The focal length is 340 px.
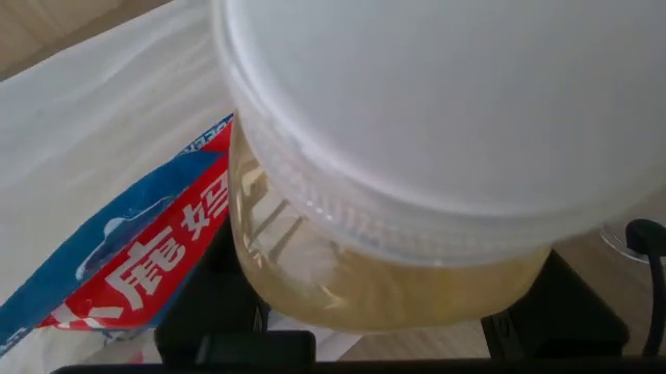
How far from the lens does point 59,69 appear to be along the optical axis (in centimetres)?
15.8

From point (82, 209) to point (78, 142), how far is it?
4.5 centimetres

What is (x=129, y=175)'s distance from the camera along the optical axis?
201 millimetres

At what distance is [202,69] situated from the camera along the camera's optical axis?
19.3 cm

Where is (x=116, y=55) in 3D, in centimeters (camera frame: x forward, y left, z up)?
(16.6, 10.5, 6.4)

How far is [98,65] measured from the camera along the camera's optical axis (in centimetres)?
16.3

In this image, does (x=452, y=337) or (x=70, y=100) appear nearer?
(x=70, y=100)

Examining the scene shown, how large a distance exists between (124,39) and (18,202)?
0.308ft

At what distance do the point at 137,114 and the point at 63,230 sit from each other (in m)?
0.079

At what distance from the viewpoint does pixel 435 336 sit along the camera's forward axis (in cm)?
20.5

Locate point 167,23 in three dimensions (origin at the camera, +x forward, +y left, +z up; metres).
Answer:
(0.177, 0.086, 0.085)

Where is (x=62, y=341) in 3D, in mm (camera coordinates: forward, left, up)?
(200, 158, -91)

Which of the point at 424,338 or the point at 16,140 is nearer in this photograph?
the point at 16,140

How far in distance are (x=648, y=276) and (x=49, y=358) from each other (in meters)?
0.357

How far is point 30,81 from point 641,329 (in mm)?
339

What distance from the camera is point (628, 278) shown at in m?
0.208

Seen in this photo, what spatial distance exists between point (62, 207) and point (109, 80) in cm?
7.5

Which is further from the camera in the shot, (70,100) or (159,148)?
(159,148)

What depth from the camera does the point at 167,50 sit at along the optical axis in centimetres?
17.7

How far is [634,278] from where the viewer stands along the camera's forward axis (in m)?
0.207

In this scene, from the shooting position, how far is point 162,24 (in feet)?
0.577
